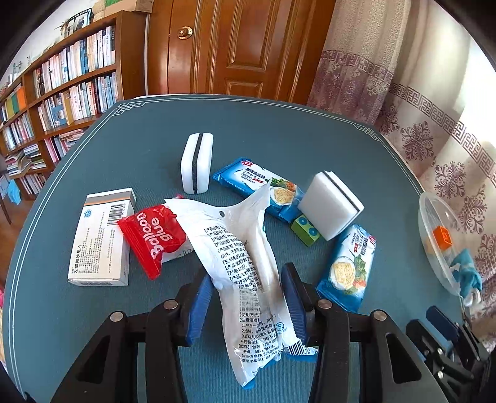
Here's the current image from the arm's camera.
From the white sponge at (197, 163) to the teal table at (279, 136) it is 19 centimeters.
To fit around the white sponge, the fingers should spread 3 centimeters.
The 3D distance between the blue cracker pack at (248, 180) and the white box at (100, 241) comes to 16 centimeters.
